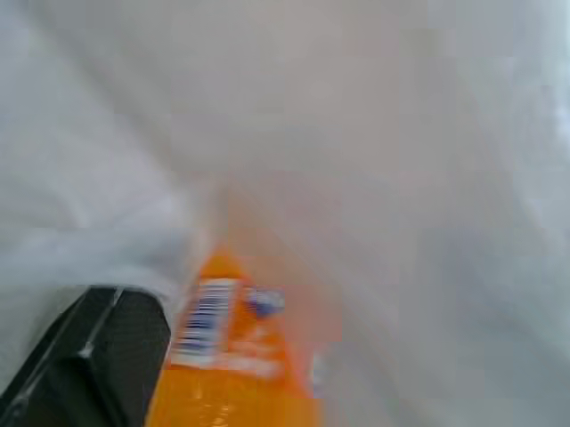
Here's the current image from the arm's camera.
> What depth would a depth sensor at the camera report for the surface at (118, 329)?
The camera is 6.8 cm from the surface at (118, 329).
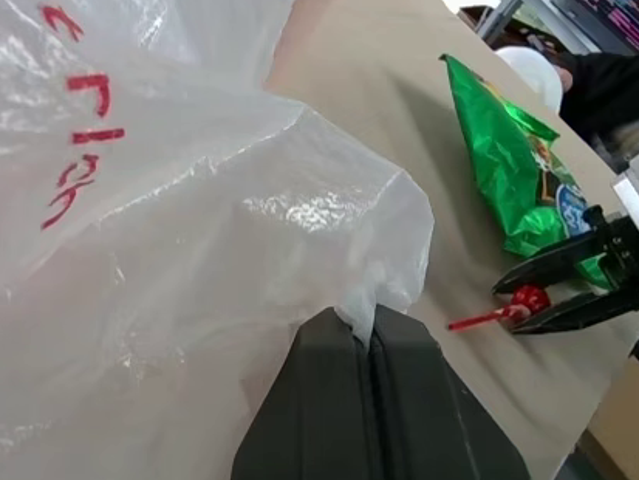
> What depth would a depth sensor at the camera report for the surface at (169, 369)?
The camera is 11.4 cm from the surface at (169, 369).
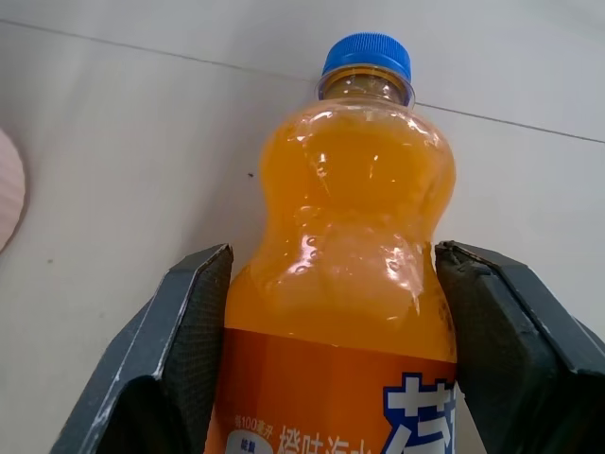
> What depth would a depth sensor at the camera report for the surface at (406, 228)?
The camera is 8.8 cm from the surface at (406, 228).
